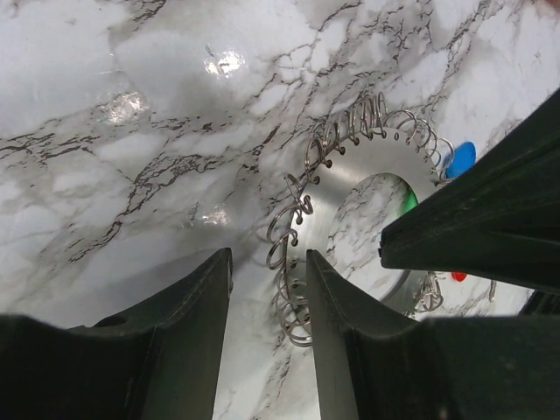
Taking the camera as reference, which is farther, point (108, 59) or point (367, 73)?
point (367, 73)

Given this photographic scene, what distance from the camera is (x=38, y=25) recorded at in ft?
0.355

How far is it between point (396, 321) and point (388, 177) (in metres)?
0.157

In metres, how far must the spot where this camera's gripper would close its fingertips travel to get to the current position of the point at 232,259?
0.017

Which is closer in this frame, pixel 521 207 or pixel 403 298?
pixel 521 207

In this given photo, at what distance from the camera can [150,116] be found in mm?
131

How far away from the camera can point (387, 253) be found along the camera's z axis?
12.4cm

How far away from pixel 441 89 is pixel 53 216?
0.809ft

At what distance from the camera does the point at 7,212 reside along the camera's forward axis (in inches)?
4.29

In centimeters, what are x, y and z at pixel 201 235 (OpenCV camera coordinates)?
(-3.5, 0.9, 14.9)

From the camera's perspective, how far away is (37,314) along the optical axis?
11.7cm

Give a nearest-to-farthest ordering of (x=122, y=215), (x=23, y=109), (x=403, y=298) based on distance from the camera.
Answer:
(x=23, y=109)
(x=122, y=215)
(x=403, y=298)

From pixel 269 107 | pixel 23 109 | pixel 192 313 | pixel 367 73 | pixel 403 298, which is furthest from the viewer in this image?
pixel 403 298

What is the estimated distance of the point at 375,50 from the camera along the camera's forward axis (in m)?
0.199

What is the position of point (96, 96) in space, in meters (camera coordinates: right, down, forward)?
(-0.066, -0.041, 0.120)

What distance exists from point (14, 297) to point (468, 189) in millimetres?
151

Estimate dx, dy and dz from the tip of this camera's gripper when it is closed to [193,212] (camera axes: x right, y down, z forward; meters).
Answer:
(-0.031, -0.020, -0.003)

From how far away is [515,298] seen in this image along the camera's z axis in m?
0.372

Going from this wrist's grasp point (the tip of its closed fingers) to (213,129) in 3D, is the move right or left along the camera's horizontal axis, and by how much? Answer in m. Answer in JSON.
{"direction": "left", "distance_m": 0.023}

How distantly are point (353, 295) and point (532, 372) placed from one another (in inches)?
2.53

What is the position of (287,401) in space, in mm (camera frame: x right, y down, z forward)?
(3, 105, 191)

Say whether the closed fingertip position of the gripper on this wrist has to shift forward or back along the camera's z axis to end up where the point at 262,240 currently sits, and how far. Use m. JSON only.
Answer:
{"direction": "forward", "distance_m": 0.019}

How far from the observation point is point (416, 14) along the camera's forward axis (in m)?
0.217

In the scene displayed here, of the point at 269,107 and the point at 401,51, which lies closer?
the point at 269,107

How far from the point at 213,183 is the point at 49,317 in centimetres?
7.8

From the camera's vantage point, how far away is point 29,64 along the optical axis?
10.8 cm
